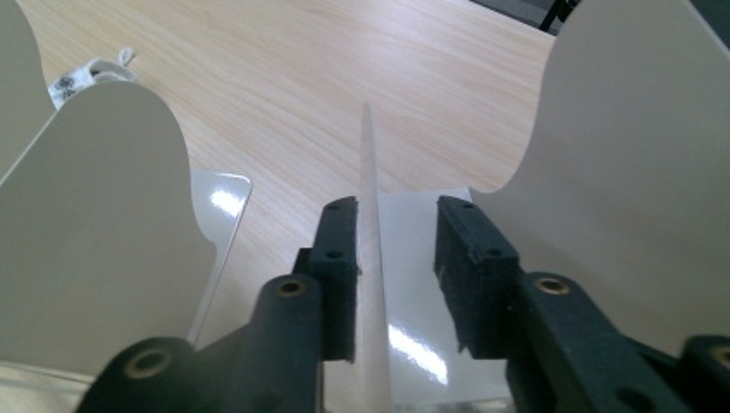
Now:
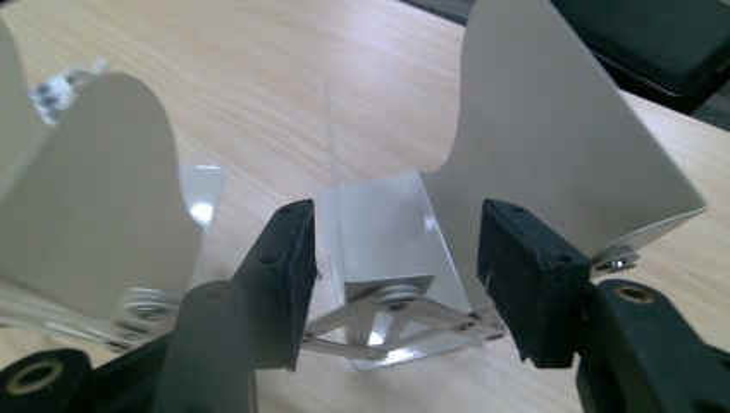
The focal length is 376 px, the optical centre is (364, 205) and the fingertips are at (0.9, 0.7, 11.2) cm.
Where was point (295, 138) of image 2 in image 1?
[330, 139]
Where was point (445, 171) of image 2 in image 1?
[506, 190]
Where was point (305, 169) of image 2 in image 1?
[342, 174]
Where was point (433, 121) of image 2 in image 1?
[481, 124]
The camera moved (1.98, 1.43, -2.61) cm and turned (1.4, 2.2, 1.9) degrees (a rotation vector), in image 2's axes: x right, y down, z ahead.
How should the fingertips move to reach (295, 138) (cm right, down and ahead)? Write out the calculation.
Match in image 1: (330, 139)
Lens distortion: small
Corrected for the turn = (330, 139) rotated by (-1.4, -2.2, -1.9) degrees = (314, 150)
Parallax in x = 314 - 295 = 19 px
Pixels from centre = 314 - 364 = -50 px
Depth = (focal length * move right - pixels from centre * move ahead) / parallax = (376 * 1.98 - (-50) * (-2.61)) / 19 = (744.48 - 130.5) / 19 = 613.98 / 19 = 32.3 cm
Right of the camera = (x - centre x) * depth / focal length = (295 - 364) * 32.3 / 376 = -5.9 cm
Down from the camera = (y - centre y) * depth / focal length = (138 - 205) * 32.3 / 376 = -5.8 cm
From the fingertips = (right, down, depth) - fingertips = (-5.9, -5.8, 32.3) - (0.9, 0.7, 11.2) = (-6.8, -6.5, 21.1) cm
Between the fingers? no
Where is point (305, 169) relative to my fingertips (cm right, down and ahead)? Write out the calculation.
Match in image 1: (342, 174)
Lens distortion: small
Corrected for the turn = (342, 174) rotated by (-1.4, -2.2, -1.9) degrees = (327, 184)
Parallax in x = 327 - 305 = 22 px
Pixels from centre = 327 - 364 = -37 px
Depth = (focal length * move right - pixels from centre * move ahead) / parallax = (376 * 1.98 - (-37) * (-2.61)) / 22 = (744.48 - 96.57) / 22 = 647.91 / 22 = 29.5 cm
Right of the camera = (x - centre x) * depth / focal length = (305 - 364) * 29.5 / 376 = -4.6 cm
Down from the camera = (y - centre y) * depth / focal length = (169 - 205) * 29.5 / 376 = -2.8 cm
From the fingertips = (right, down, depth) - fingertips = (-4.6, -2.8, 29.5) - (0.9, 0.7, 11.2) = (-5.5, -3.5, 18.3) cm
Between the fingers? no
